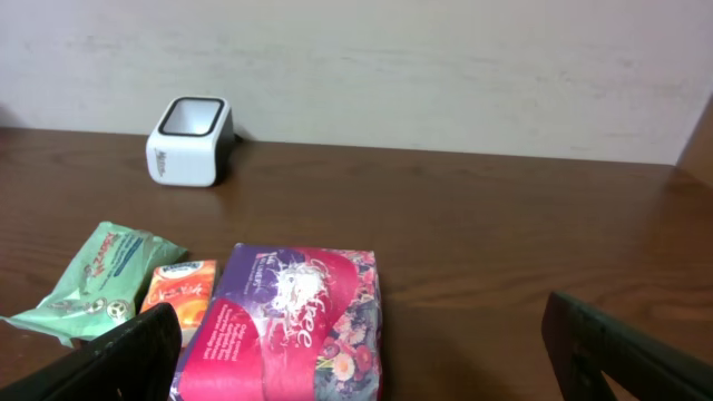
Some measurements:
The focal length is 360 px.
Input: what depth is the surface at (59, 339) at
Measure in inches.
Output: about 9.7 in
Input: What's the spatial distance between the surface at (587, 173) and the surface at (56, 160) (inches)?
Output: about 31.4 in
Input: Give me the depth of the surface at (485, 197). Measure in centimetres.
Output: about 48.8 cm
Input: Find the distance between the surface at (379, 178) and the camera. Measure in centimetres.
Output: about 51.6 cm
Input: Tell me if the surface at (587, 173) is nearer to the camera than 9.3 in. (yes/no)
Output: no
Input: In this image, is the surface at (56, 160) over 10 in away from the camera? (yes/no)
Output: yes
